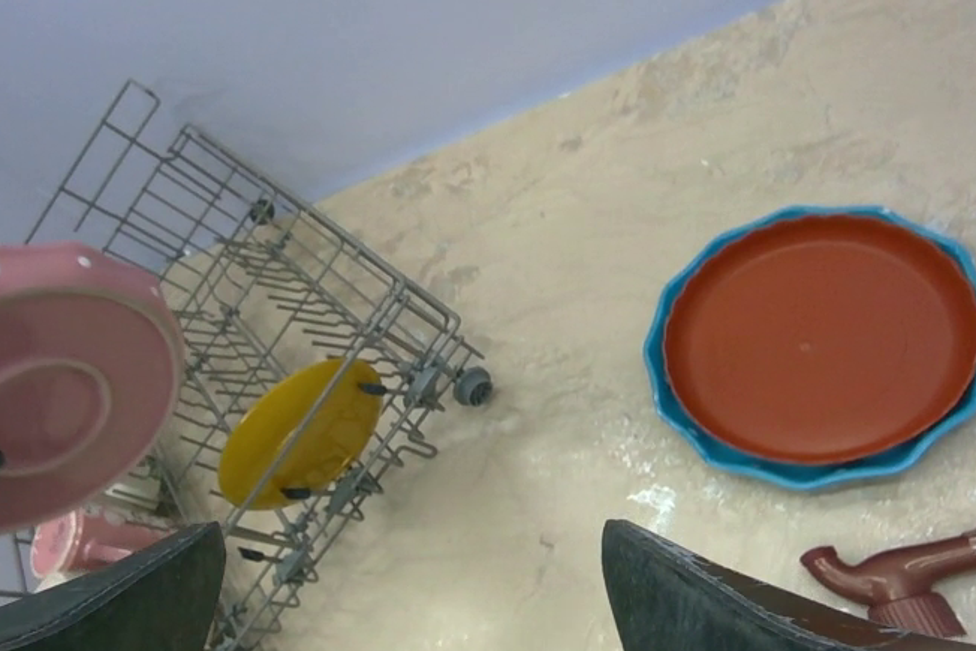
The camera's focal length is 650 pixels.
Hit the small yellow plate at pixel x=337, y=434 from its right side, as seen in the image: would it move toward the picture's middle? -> No
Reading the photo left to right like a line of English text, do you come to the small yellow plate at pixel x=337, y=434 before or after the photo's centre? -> Before
